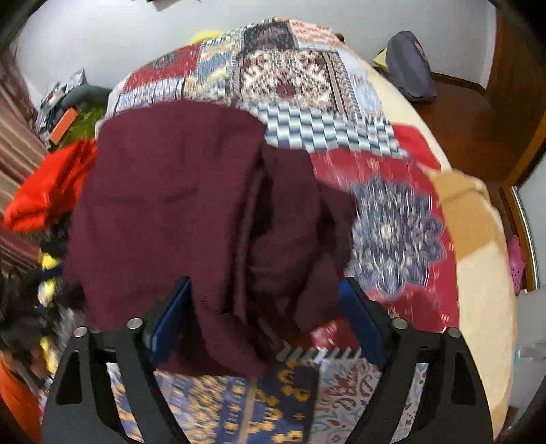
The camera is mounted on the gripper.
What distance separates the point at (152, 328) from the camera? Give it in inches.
2.6
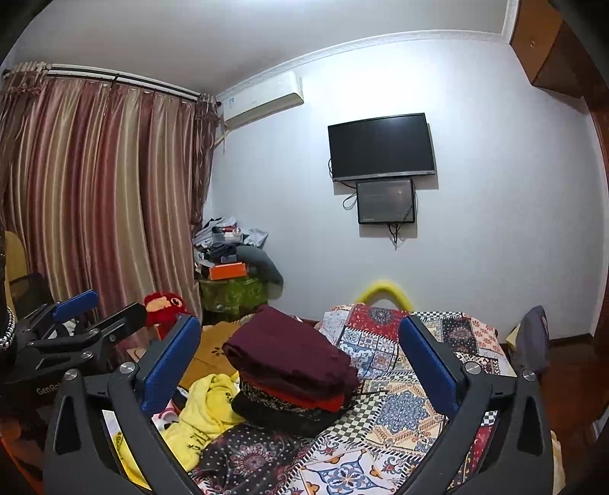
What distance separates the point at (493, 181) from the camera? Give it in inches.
42.7
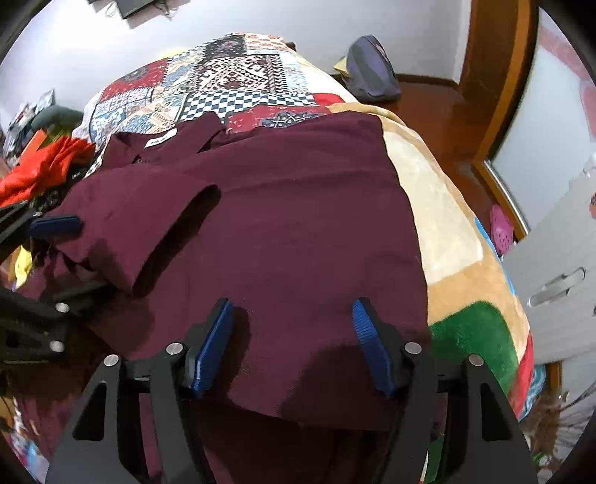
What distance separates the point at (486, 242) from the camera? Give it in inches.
6.9
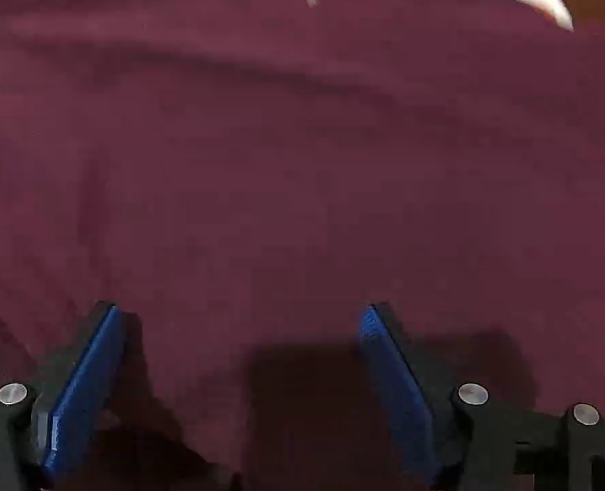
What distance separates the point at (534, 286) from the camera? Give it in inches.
5.3
